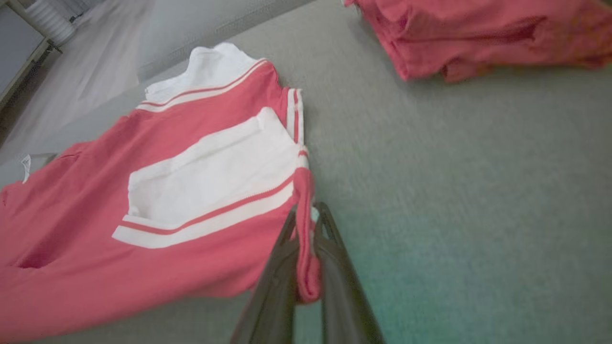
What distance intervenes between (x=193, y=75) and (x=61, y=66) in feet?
9.12

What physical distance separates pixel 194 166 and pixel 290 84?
0.12 meters

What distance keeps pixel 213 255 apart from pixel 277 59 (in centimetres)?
21.1

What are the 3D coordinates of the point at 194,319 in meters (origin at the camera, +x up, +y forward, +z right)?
(-0.085, 0.153, -0.073)

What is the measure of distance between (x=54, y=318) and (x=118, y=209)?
0.284 ft

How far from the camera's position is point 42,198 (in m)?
0.22

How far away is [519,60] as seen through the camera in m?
0.15

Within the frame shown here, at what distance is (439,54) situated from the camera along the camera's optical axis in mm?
157

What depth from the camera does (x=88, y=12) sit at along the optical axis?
265.7 centimetres

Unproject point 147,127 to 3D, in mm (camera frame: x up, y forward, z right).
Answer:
(63, 232, -159)

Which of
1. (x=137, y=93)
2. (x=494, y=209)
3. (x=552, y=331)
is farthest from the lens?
(x=137, y=93)

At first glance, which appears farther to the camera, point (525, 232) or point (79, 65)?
point (79, 65)

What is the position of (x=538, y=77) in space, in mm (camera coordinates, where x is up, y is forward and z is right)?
(82, 159, 166)

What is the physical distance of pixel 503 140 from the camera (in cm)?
14.7

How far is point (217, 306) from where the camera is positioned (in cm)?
15.2

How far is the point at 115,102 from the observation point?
1.104ft

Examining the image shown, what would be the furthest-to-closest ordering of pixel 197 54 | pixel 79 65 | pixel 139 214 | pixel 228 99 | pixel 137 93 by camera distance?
pixel 79 65
pixel 137 93
pixel 197 54
pixel 228 99
pixel 139 214

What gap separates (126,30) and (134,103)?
2174 millimetres

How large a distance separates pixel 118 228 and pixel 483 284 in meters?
0.24

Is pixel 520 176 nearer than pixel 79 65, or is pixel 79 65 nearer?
pixel 520 176

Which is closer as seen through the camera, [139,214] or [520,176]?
[520,176]

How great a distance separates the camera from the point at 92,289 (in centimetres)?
14.7

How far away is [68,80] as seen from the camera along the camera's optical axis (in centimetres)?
167.7
